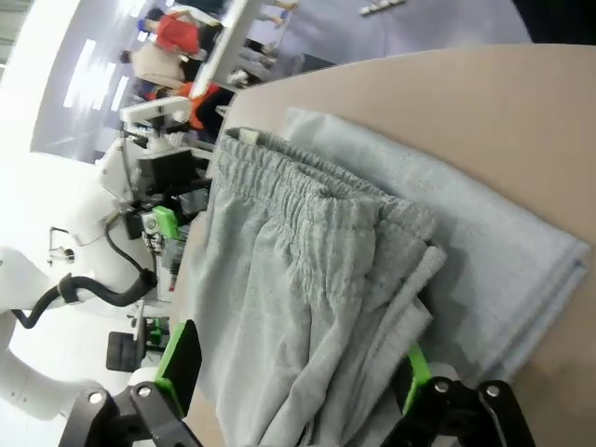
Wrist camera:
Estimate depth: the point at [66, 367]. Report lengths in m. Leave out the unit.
2.554
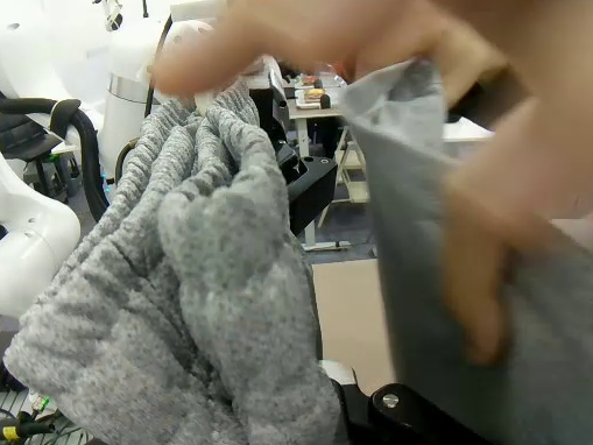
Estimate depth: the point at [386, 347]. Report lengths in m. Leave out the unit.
0.670
